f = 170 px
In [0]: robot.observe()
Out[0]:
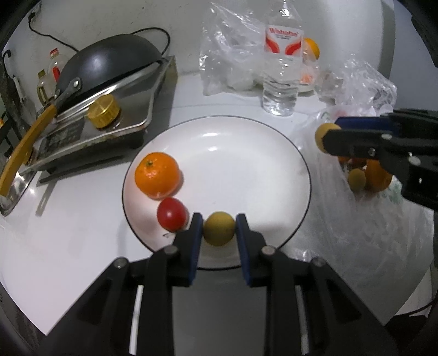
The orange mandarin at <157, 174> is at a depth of 137 mm.
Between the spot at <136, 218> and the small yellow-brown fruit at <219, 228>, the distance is 70 mm.
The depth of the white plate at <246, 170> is 177 mm.
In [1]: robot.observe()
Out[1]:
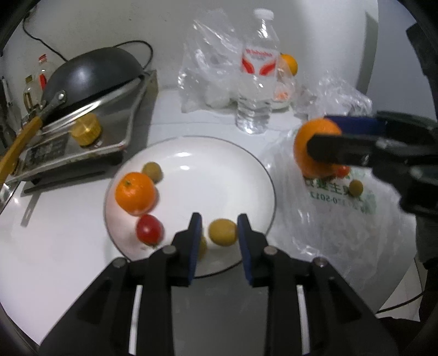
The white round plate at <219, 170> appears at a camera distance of 210 mm.
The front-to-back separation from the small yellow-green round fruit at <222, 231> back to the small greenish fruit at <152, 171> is 52 mm.
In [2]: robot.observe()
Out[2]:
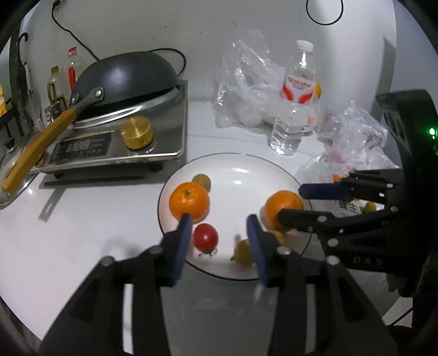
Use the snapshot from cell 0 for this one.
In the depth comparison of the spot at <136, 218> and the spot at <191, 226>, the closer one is the spot at <191, 226>.
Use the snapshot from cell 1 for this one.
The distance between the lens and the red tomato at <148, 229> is 129 mm.
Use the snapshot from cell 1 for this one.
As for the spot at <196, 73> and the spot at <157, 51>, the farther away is the spot at <157, 51>.
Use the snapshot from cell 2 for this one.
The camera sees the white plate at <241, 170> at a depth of 241 mm.
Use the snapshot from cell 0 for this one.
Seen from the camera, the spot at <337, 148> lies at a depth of 89 mm.
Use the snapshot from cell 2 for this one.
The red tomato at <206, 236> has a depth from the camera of 146 mm.
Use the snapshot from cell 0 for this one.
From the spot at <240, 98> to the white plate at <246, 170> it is 205 mm.
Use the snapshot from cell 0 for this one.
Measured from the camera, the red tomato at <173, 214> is 123 mm away.
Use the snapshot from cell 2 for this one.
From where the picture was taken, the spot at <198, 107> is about 497 mm away.
